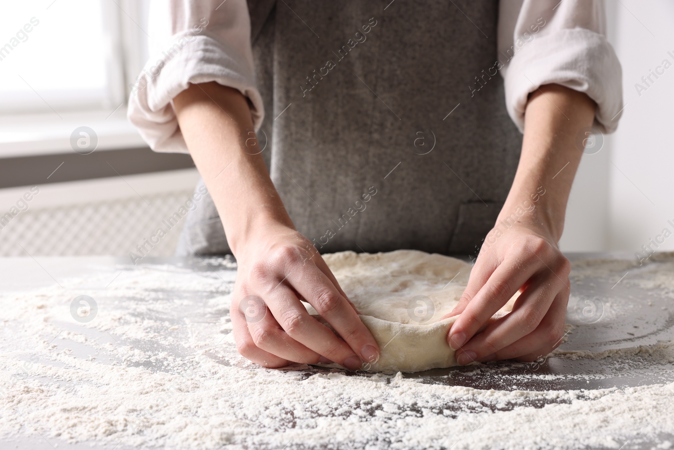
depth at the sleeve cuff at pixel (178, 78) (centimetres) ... 78.4
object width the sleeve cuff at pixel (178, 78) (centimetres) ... 13.7
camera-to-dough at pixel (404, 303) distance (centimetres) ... 75.1
